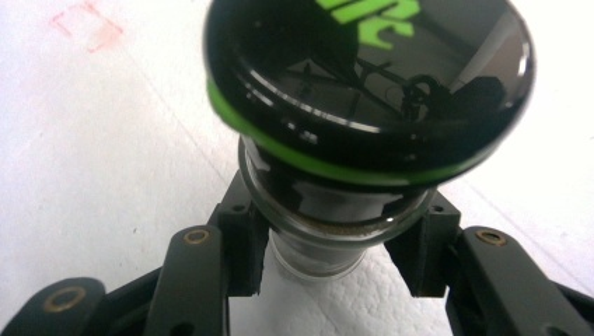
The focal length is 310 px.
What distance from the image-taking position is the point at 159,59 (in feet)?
0.594

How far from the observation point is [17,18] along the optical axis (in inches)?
7.59

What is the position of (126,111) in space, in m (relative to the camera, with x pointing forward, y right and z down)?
(0.165, -0.092, -0.031)

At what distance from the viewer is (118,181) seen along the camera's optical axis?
14.8 cm

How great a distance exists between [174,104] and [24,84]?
3.45 inches

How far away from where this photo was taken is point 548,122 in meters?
0.167

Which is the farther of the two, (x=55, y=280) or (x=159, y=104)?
(x=159, y=104)

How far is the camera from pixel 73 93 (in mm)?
169

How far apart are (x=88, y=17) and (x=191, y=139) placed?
12.0cm

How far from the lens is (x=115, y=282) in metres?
0.128

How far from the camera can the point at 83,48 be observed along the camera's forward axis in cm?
18.4

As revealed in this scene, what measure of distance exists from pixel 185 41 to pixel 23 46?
97 millimetres

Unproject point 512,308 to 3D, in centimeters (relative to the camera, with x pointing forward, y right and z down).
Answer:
(4.8, 3.4, 2.2)

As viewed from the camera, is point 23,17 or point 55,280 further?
point 23,17

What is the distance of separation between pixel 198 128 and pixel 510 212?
0.527ft

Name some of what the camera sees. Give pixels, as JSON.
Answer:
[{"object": "small glass jar", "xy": [315, 245]}, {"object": "glossy black lid", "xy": [364, 84]}]

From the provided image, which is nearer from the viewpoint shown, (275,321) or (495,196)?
(275,321)

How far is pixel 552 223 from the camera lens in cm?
14.2
